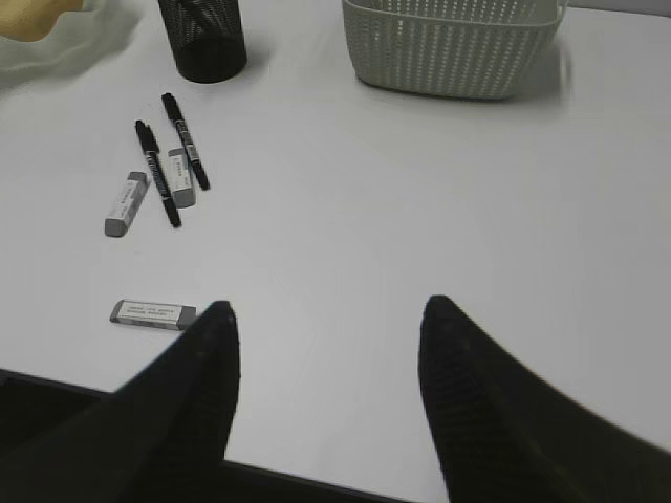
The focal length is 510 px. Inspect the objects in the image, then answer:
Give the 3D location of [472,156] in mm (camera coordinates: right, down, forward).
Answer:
(119, -67, 456)

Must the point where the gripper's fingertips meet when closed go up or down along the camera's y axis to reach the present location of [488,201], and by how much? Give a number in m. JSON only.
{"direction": "up", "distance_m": 0.051}

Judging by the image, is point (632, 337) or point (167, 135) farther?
point (167, 135)

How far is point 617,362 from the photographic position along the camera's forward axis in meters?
0.34

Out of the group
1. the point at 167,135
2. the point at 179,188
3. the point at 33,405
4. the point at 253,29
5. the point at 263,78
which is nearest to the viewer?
the point at 33,405

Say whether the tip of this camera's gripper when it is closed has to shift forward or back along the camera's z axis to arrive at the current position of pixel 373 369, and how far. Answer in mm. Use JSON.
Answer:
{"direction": "forward", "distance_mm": 217}

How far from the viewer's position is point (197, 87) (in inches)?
20.71

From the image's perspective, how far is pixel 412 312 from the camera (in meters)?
0.36

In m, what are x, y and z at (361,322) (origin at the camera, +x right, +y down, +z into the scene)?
(0.017, 0.063, 0.359)

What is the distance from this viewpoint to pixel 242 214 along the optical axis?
16.60 inches

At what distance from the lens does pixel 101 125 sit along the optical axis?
49.5cm

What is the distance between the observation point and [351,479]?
0.30m

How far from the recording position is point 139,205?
431 mm

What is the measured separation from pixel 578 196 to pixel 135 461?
429mm

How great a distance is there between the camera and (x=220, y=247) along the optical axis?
401 millimetres

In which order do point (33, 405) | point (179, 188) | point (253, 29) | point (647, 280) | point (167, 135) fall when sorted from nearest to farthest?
point (33, 405), point (647, 280), point (179, 188), point (167, 135), point (253, 29)

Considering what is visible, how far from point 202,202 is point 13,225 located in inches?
6.02

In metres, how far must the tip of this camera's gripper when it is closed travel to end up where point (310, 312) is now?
0.25

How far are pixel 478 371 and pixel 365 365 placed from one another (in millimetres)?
262

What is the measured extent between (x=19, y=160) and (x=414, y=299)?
37.4 cm

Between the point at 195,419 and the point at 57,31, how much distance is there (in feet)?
1.98

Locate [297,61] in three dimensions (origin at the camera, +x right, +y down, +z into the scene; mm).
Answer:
(-43, -183, 551)

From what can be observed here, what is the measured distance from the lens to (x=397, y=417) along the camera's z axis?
0.32 metres

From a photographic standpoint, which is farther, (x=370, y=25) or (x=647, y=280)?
(x=370, y=25)

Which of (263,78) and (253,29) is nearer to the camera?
(263,78)

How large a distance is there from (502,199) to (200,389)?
375 mm

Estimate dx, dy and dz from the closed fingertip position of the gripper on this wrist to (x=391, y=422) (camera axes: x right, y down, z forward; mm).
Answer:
(34, 92, 196)
